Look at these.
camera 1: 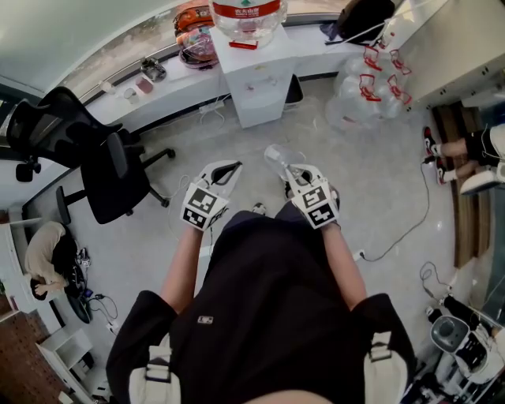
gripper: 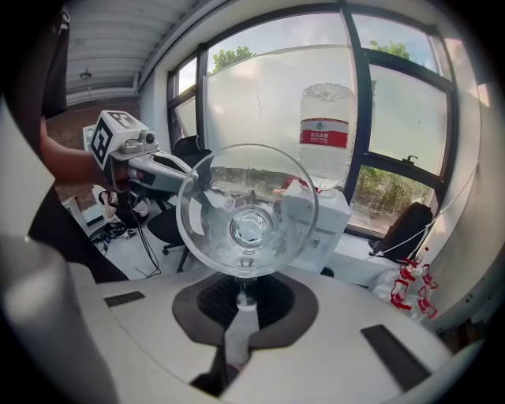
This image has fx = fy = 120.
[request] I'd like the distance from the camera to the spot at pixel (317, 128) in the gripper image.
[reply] around 15.0 in
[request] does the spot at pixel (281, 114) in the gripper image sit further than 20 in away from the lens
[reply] yes
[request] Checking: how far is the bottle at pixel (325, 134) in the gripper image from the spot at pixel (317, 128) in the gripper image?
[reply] around 1.5 in
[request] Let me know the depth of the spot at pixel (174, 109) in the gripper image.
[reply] around 63.9 in
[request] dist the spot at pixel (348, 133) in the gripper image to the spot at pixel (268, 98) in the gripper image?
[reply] around 38.2 in
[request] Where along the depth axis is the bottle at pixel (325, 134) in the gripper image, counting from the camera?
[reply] around 14.6 in
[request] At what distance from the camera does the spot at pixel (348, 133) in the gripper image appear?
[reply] around 13.5 in
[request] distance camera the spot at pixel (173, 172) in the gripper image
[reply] around 5.8 in
